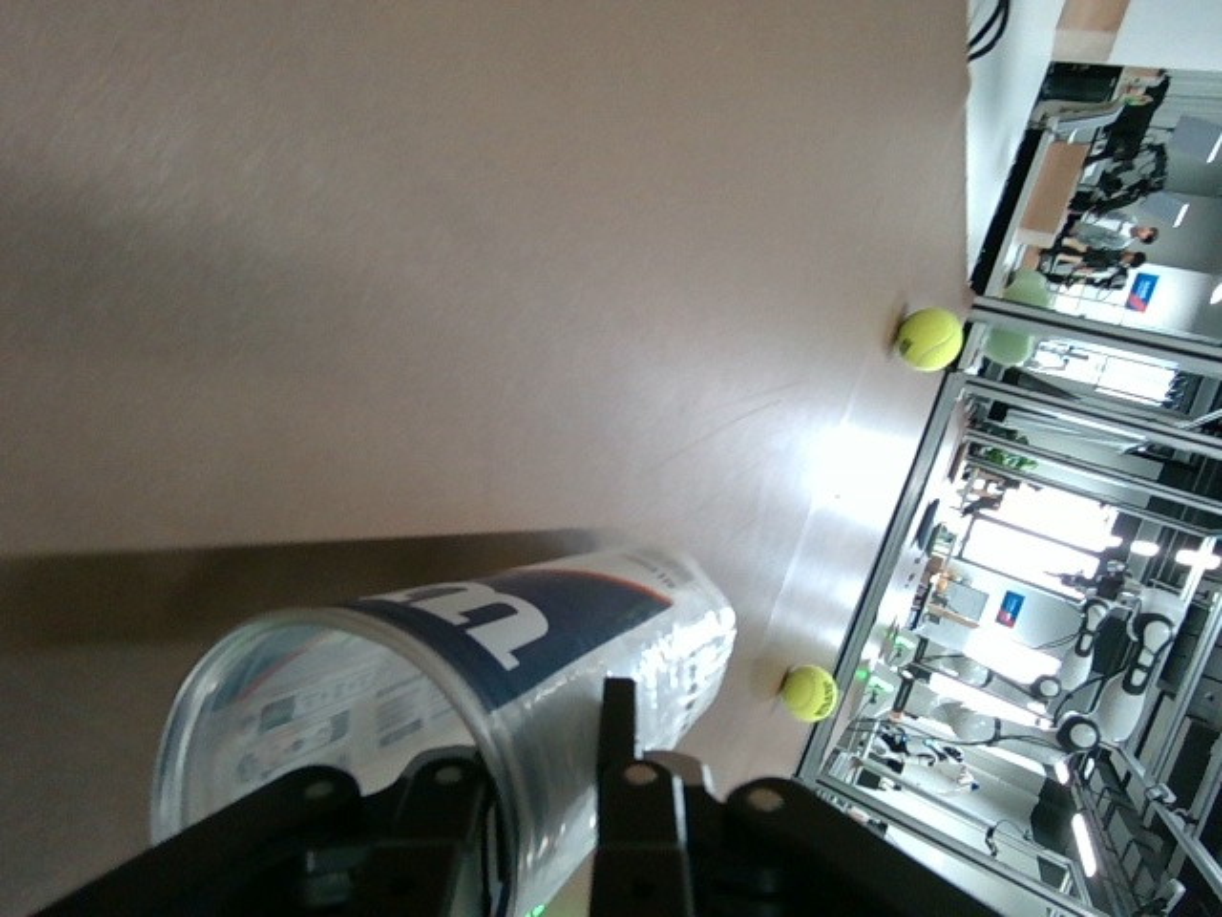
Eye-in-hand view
Hey, quick question: would the tennis ball at pixel column 930, row 333 be narrow enough for the gripper if the fingers open to 0.09m? Return JSON.
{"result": true}
Seen from the camera, does the tennis ball at pixel column 930, row 333 have to move closer or farther to get over to the can at pixel column 493, row 663? Return JSON.
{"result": "closer"}
Moving the tennis ball at pixel column 930, row 333 toward the can at pixel column 493, row 663: up or down, as seen in the picture? Return JSON.
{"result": "down"}
To end up at the tennis ball at pixel column 930, row 333, should the can at pixel column 493, row 663 be nudged left or right? Return JSON.
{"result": "right"}
